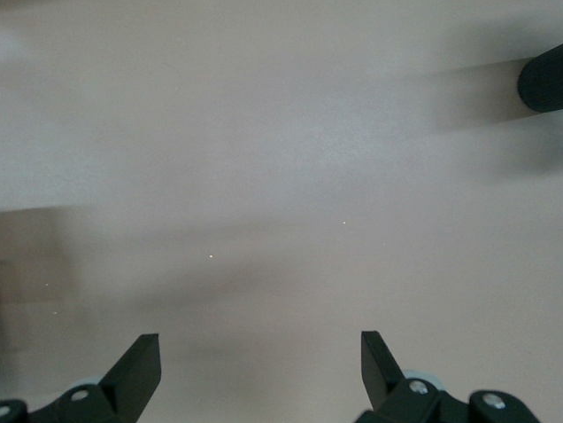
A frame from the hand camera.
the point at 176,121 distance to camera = 23.5 inches.
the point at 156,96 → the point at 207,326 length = 16.7 inches.
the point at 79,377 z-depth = 25.7 inches.
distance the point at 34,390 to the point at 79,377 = 3.7 inches.
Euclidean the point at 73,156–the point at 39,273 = 9.0 inches.
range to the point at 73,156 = 23.9 inches.
